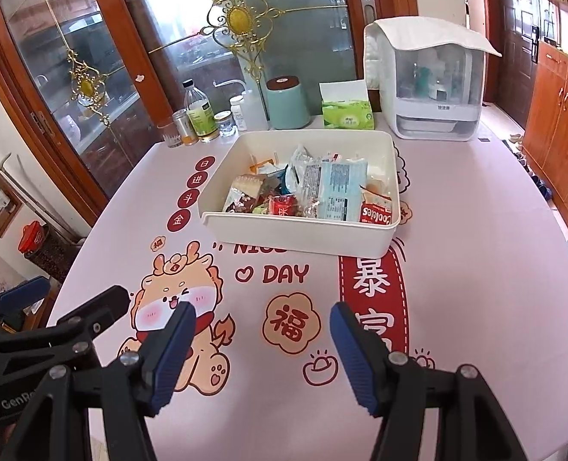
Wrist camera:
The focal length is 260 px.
**Question:** What is the distance between the camera and the cream plastic bin near (x=296, y=236), in cm? Just the number.
**Answer:** 38.0

**Question:** Tell me the distance from the viewpoint to point (x=456, y=225). (Unit: cm) Just the number.
**Answer:** 38.9

**Question:** farther from camera: point (x=296, y=206) or point (x=119, y=373)?
**Answer:** point (x=296, y=206)

**Question:** Camera-to-point (x=329, y=339) range, in cm? Just the number.
**Answer:** 31.5

**Question:** Point (x=181, y=206) is how far from the camera, in cm? Just the number.
**Answer:** 55.0

**Question:** Depth estimate for point (x=473, y=274), please. (Unit: cm) Just the number.
**Answer:** 32.5

**Question:** How far off is point (x=473, y=274) from the cream plastic bin near (x=296, y=236), in cm? Just the number.
**Answer:** 28.8

**Question:** Depth to point (x=369, y=265), please. (Unit: cm) Just the number.
**Answer:** 37.6

